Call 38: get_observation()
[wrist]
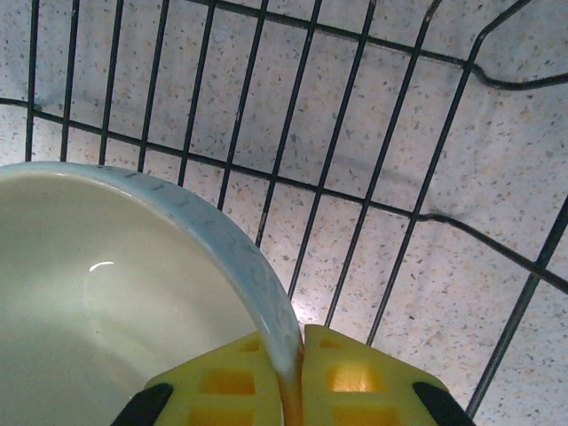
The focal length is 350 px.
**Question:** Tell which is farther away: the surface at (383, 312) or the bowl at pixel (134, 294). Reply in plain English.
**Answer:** When the surface at (383, 312) and the bowl at pixel (134, 294) are compared by camera distance, the farther is the surface at (383, 312).

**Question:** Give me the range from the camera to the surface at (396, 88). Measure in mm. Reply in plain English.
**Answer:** The picture puts the surface at (396, 88) at a depth of 188 millimetres.

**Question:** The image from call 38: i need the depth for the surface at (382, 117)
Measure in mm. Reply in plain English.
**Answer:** The estimated depth of the surface at (382, 117) from the camera is 193 millimetres.

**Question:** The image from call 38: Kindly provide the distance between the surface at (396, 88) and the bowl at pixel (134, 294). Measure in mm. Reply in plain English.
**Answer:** Measured point to point, the surface at (396, 88) and the bowl at pixel (134, 294) are 164 millimetres apart.

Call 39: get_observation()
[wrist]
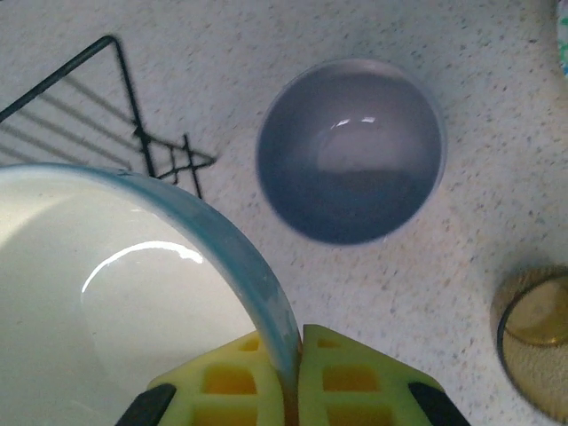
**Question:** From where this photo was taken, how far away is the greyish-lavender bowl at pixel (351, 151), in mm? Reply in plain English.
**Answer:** The depth at the greyish-lavender bowl at pixel (351, 151) is 265 millimetres.

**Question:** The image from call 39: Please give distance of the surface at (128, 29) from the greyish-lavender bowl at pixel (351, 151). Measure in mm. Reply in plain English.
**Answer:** The segment joining the surface at (128, 29) and the greyish-lavender bowl at pixel (351, 151) has a length of 266 millimetres.

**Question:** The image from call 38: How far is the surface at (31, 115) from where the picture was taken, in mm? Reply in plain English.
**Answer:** The surface at (31, 115) appears at a camera distance of 227 millimetres.

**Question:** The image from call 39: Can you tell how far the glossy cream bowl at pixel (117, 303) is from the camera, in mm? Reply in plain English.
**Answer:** The picture puts the glossy cream bowl at pixel (117, 303) at a depth of 128 millimetres.

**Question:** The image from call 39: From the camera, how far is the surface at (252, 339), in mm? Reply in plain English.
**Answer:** Looking through the camera, the surface at (252, 339) is about 82 millimetres away.

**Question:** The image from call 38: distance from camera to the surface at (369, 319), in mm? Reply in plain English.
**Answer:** The camera sees the surface at (369, 319) at a depth of 220 millimetres.

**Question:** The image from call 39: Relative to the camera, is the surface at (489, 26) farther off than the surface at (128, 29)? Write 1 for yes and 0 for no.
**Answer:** 0

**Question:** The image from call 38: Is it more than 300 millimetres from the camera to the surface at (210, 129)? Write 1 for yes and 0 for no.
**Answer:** 0

